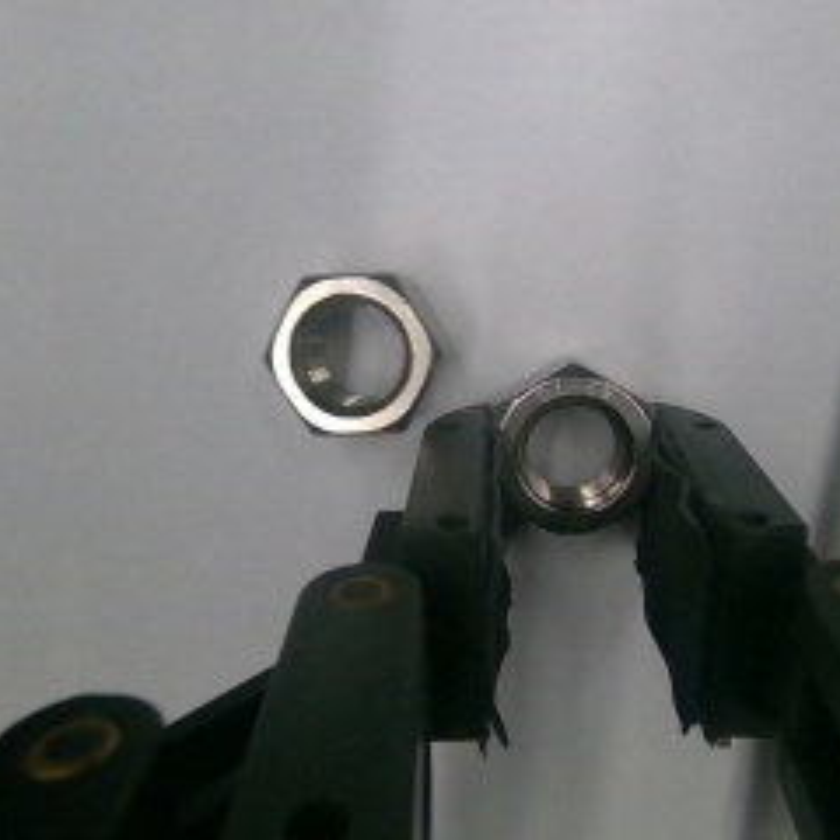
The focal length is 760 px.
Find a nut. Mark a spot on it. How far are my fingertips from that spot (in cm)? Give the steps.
Where the fingertips would meet: pixel (566, 464), depth ≈ 11.2 cm
Nut: pixel (341, 407), depth ≈ 10.3 cm
Ahead = object depth - fingertip depth = 10.3 - 11.2 = -0.9 cm
Right of the fingertips ≈ -3.1 cm
Down from the fingertips ≈ -0.8 cm
Distance = sqrt(ahead^2 + right^2 + down^2) = sqrt((-0.9)^2 + (-3.1)^2 + (-0.8)^2) = 3.3 cm
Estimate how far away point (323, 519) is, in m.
0.113
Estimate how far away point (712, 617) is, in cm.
7.1
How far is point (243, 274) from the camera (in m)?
0.108
